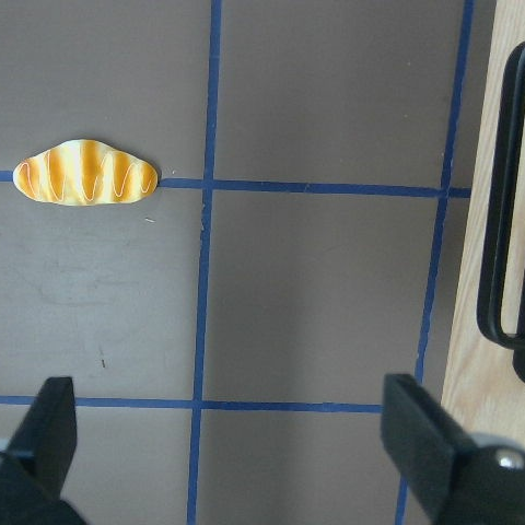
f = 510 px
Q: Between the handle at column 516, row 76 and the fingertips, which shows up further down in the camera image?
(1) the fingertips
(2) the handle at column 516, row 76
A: (1)
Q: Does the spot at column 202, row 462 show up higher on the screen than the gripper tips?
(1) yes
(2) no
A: (2)
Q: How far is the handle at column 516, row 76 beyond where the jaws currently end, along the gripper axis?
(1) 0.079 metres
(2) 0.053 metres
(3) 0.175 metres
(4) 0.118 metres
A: (3)
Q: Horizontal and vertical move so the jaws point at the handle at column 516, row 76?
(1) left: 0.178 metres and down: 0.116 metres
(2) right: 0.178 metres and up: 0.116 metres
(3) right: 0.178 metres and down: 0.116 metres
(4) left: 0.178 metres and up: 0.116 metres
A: (2)
